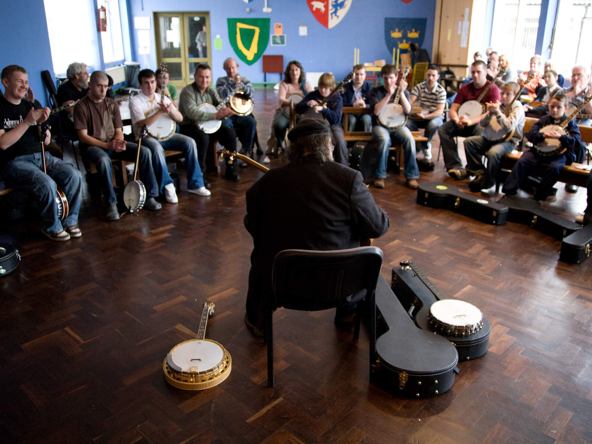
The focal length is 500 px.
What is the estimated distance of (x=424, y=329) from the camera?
107 inches

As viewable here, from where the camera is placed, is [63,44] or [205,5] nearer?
[63,44]

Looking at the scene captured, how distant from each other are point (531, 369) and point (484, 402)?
414 mm

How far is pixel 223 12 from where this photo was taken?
14.2 m

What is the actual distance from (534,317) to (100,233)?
3.48 meters

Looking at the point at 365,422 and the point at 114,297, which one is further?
the point at 114,297

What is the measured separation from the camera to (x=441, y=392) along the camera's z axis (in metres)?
2.44

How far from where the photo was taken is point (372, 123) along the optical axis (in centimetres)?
598

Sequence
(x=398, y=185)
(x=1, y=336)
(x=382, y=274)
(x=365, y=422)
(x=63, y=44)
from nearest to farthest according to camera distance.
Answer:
(x=365, y=422), (x=1, y=336), (x=382, y=274), (x=398, y=185), (x=63, y=44)

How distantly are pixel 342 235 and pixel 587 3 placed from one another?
31.8 ft

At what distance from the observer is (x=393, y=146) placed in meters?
6.12

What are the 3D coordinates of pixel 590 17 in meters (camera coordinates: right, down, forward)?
(5.48, -3.81, 9.27)

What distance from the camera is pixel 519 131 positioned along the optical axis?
5582mm

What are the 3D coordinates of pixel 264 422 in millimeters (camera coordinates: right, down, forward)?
(-141, 905, 2254)

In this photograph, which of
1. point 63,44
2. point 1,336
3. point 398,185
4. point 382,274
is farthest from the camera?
point 63,44

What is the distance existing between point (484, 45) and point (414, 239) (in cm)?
963

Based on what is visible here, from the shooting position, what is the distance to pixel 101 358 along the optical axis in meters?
2.69

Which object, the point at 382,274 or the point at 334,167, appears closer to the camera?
the point at 334,167

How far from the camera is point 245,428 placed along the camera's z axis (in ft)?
7.28

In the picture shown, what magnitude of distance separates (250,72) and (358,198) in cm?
1323

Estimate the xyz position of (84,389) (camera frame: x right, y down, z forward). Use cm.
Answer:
(-104, 82, 245)

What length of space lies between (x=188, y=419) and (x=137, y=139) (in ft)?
11.4

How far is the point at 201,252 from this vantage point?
13.1ft
